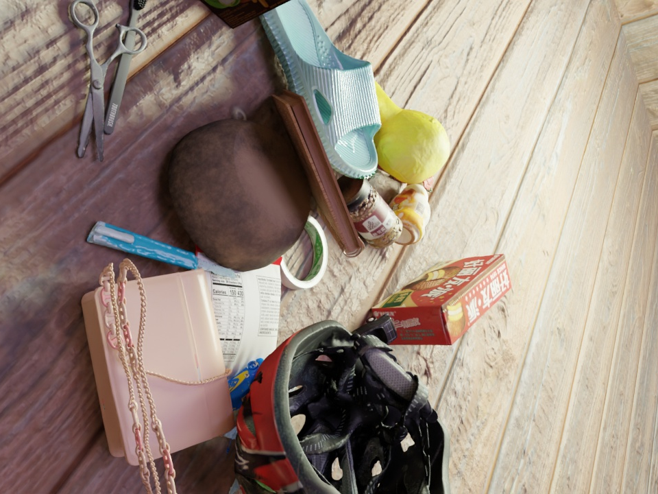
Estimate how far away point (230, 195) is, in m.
0.619
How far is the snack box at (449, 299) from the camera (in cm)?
93.8
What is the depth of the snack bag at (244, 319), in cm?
66.4
